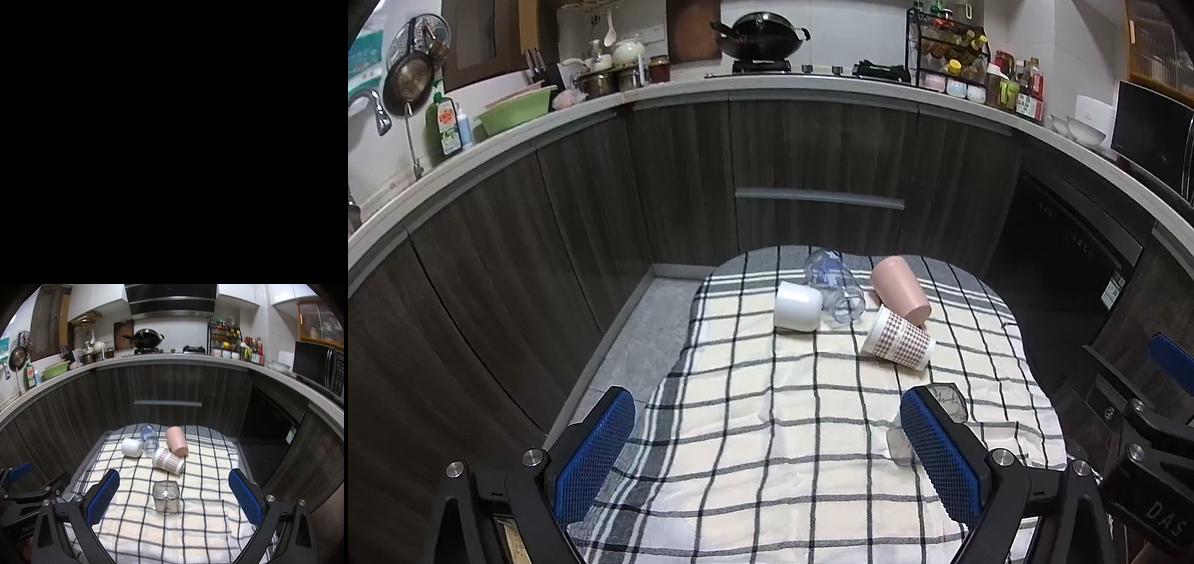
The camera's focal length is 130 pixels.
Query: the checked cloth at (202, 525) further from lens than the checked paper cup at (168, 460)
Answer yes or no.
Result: no
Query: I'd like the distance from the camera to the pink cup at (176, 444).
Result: It's about 48.7 centimeters away.
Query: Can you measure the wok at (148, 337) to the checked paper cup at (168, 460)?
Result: My estimate is 108.8 centimeters.
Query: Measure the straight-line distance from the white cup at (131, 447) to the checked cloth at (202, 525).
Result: The distance is about 34.9 centimeters.
